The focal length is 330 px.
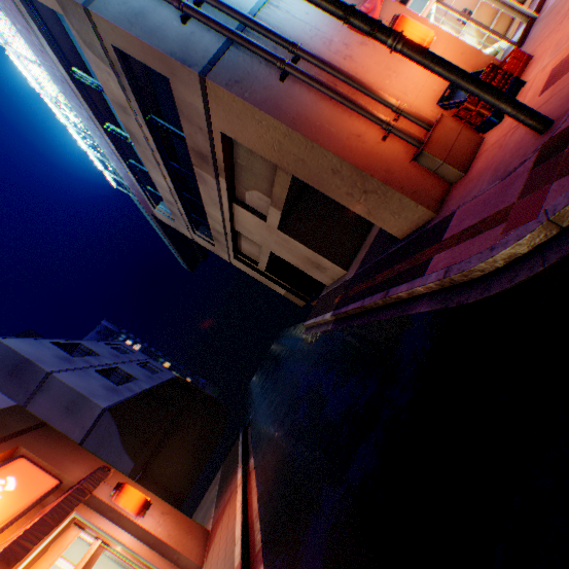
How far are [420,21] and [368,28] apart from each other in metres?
4.72

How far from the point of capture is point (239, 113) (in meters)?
7.29

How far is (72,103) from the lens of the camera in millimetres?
12160

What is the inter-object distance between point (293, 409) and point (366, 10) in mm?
9891

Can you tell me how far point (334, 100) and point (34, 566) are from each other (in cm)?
1065

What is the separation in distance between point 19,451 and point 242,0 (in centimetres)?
1202

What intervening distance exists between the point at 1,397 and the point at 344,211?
43.2 ft

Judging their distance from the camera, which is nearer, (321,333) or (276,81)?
(276,81)

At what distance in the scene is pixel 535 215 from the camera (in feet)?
12.1

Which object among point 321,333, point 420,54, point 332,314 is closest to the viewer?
point 420,54

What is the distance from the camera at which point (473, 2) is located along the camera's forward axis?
34.7 ft

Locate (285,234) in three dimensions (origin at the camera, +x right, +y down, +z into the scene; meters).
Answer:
(0.02, -2.04, 13.18)

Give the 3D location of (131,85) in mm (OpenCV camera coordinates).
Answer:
(-4255, -5512, 8780)

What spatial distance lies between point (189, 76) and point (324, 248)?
7.89m

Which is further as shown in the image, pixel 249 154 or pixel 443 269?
pixel 249 154

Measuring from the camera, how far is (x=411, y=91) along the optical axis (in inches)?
290

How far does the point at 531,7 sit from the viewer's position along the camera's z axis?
9606 mm

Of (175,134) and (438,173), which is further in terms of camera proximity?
(175,134)

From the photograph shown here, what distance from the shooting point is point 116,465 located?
14.2 m

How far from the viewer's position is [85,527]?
295 inches

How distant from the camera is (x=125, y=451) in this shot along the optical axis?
14.3m

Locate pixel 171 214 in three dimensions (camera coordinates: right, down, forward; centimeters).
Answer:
(-733, -454, 2083)

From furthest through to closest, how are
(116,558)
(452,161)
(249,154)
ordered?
1. (249,154)
2. (116,558)
3. (452,161)
